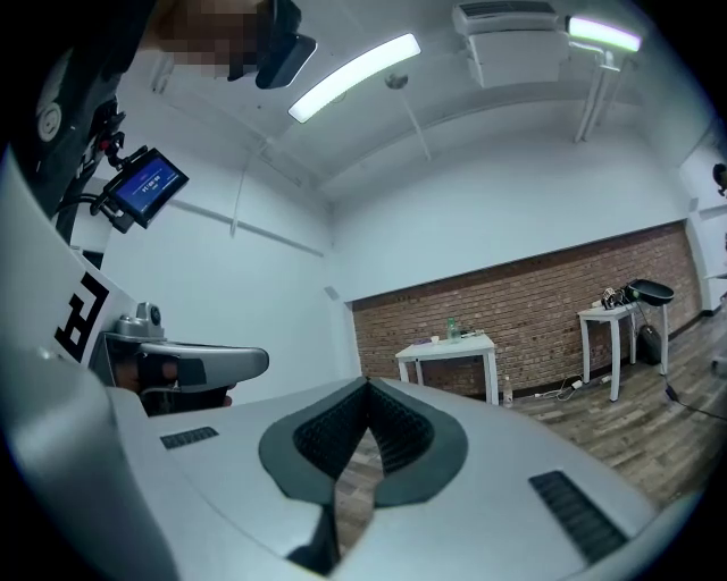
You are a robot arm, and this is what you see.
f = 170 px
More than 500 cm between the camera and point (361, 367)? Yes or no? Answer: no
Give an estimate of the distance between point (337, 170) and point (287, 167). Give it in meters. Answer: Around 0.736 m, point to point.
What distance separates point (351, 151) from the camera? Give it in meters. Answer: Point (351, 151) sits about 2.026 m away.
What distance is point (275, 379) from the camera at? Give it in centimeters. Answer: Its depth is about 148.5 cm.
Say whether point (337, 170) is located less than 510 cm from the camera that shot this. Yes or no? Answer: yes
